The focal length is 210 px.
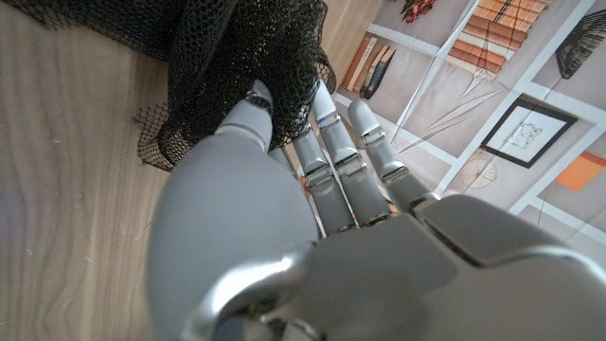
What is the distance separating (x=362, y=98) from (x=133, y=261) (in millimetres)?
581

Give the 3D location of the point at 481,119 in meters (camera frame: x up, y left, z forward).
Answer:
(0.114, -0.403, 0.463)

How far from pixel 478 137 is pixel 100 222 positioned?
2.229ft

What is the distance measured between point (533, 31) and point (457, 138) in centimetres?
21.1

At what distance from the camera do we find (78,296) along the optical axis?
0.266m

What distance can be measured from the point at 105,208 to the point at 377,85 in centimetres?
58.1

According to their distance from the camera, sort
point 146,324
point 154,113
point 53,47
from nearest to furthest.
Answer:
point 53,47, point 154,113, point 146,324

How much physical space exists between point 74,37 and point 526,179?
0.715 metres

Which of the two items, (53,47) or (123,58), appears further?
(123,58)

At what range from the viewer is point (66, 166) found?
181 mm

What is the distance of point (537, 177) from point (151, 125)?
69.1cm

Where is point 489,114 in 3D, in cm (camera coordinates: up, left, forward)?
(12.3, -41.3, 45.5)

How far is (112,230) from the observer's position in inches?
9.99

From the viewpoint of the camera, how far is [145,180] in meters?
0.253

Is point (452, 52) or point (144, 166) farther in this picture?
point (452, 52)

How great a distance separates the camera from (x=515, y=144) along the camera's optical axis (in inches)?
17.51

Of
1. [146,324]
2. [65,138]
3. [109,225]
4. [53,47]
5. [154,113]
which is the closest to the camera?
[53,47]

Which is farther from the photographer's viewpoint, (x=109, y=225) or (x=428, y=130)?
(x=428, y=130)

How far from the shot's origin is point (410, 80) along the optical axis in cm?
51.2

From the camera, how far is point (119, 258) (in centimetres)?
28.7

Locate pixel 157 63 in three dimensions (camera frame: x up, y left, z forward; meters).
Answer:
(0.095, 0.129, 0.193)

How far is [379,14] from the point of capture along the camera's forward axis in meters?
0.528

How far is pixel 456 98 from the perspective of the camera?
476 millimetres
